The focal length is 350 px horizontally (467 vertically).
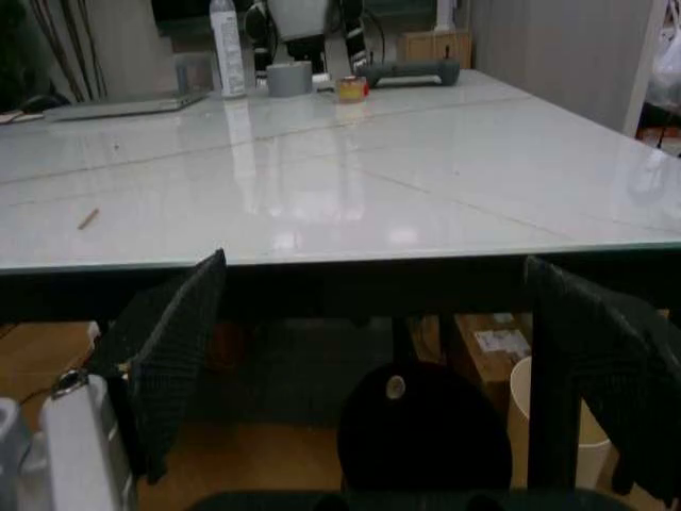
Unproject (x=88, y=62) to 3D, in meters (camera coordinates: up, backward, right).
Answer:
(1.030, -2.410, -1.753)

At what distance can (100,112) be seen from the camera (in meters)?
0.733

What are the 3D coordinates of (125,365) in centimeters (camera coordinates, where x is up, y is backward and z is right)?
(-1.7, -7.1, -4.4)

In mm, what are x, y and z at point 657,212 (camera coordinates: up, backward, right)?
(23, -237, 224)

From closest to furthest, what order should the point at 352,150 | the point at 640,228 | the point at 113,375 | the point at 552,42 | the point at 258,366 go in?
1. the point at 113,375
2. the point at 640,228
3. the point at 352,150
4. the point at 552,42
5. the point at 258,366

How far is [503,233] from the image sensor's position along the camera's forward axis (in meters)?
0.233

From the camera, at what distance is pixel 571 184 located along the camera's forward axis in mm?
284

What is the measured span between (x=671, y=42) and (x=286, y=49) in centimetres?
90.8

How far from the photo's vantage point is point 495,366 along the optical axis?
3.209 ft

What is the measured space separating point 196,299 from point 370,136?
1.246ft

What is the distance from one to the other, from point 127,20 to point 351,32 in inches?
85.98

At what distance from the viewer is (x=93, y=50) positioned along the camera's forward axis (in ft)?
7.472

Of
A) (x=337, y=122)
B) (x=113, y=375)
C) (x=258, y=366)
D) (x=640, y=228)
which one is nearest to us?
(x=113, y=375)

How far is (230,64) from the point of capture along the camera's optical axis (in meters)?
0.761

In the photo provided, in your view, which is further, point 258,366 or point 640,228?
point 258,366

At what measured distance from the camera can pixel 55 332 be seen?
162.0cm

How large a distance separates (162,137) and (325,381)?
763mm

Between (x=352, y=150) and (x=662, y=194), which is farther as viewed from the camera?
(x=352, y=150)

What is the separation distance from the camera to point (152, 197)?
34.4cm

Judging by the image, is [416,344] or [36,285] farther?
[416,344]

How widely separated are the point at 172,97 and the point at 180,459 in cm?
80.5

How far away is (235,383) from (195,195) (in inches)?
35.68

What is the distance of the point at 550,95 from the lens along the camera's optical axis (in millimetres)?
899
